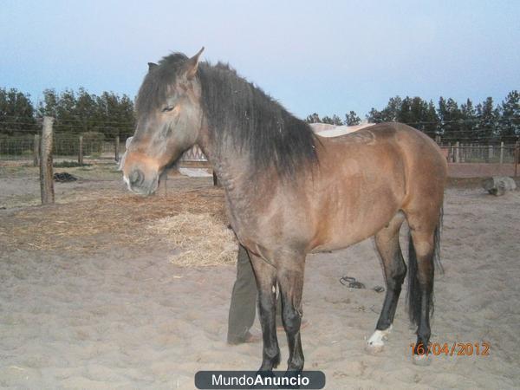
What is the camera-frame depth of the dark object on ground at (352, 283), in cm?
475.0
